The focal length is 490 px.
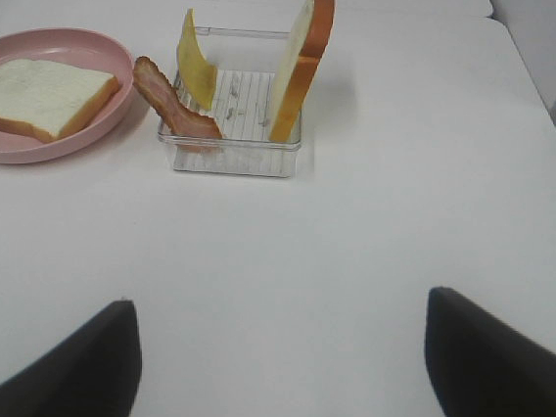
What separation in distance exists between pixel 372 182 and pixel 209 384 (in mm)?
239

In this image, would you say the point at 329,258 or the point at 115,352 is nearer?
the point at 115,352

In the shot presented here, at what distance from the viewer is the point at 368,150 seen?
0.502 m

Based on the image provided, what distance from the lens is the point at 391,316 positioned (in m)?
0.383

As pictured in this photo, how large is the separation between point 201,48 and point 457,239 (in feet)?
1.161

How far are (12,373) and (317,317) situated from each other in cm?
22.2

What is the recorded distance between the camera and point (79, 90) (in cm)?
50.8

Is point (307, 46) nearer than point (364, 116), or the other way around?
point (307, 46)

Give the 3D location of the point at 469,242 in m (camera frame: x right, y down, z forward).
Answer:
(0.167, 0.029, 0.431)

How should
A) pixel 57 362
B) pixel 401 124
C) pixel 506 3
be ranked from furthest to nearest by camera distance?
pixel 506 3 → pixel 401 124 → pixel 57 362

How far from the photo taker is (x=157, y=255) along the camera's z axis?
0.414 meters

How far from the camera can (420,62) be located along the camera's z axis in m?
0.601

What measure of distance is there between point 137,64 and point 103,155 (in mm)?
108

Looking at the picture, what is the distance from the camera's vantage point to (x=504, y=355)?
8.6cm

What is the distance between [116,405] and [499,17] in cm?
73.2

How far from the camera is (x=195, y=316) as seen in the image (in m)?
0.379

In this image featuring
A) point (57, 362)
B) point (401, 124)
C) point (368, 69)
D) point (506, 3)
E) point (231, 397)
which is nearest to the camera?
point (57, 362)

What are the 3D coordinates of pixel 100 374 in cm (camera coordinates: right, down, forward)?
(-3.4, 3.2, 9.6)

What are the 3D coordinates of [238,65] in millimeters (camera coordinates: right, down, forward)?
(-47, -171, 582)

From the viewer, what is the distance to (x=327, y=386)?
348 mm

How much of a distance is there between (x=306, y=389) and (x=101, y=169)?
28.3 centimetres

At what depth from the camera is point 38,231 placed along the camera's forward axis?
0.426 meters
